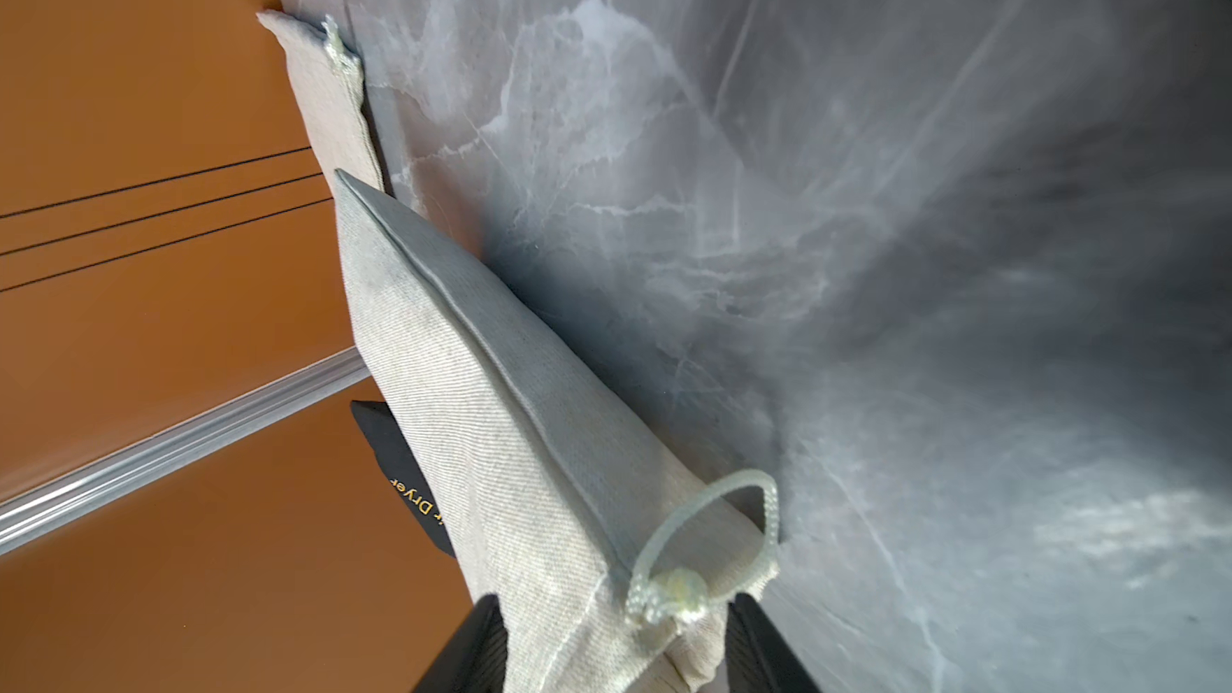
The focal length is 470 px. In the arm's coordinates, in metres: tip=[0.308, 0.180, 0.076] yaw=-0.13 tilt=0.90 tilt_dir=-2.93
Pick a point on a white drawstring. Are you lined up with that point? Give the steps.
White drawstring: at (674, 594)
Going straight down, the gripper lands at: (804, 444)
Offset right in the picture: about 0.000 m
Offset up in the picture: about -0.017 m
Picture right, in the arm's axes = (cos(yaw), sin(yaw)) = (cos(-0.13), sin(-0.13)) = (0.992, -0.130)
Picture up, in the arm's axes = (-sin(yaw), cos(yaw)) = (0.130, 0.992)
Move = offset right * picture right + offset up * picture up = 0.000 * (0.992, -0.130) + (-0.017) * (0.130, 0.992) = (-0.002, -0.017) m
New position = tip + move = (0.308, 0.180) + (-0.002, -0.017) = (0.306, 0.163) m
Distance to move = sqrt((-0.002)^2 + (-0.017)^2) = 0.017 m
Lined up (within 0.02 m)? 0.017 < 0.02, so yes
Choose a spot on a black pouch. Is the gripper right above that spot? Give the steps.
Black pouch: at (371, 412)
Going straight down, the gripper lands at: (804, 444)
Offset right in the picture: about -0.343 m
Offset up in the picture: about -0.233 m (measured parallel to the ground, though from here the point appears above the landing spot)
Picture right, in the arm's axes = (cos(yaw), sin(yaw)) = (cos(-0.13), sin(-0.13)) = (0.992, -0.130)
Picture up, in the arm's axes = (-sin(yaw), cos(yaw)) = (0.130, 0.992)
Move = offset right * picture right + offset up * picture up = -0.343 * (0.992, -0.130) + (-0.233) * (0.130, 0.992) = (-0.371, -0.187) m
New position = tip + move = (0.308, 0.180) + (-0.371, -0.187) = (-0.063, -0.007) m
Distance to move = sqrt((-0.371)^2 + (-0.187)^2) = 0.415 m
Lined up (within 0.02 m)? 0.415 >= 0.02, so no
